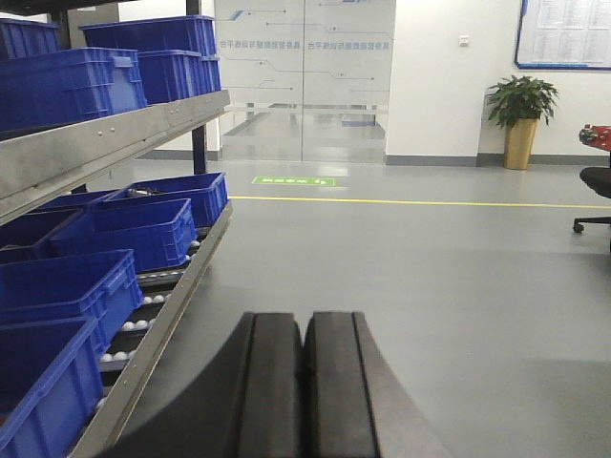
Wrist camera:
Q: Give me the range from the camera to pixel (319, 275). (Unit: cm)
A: It's about 237.3 cm away.
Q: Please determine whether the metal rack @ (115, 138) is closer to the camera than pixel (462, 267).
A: yes
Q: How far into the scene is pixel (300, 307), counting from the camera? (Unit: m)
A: That's 2.052 m.
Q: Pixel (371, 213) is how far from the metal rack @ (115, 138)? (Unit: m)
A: approx 2.588 m
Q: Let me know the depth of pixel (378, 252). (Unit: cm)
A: Estimated at 268.4 cm.
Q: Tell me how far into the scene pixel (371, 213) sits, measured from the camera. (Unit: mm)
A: 3402 mm or so.
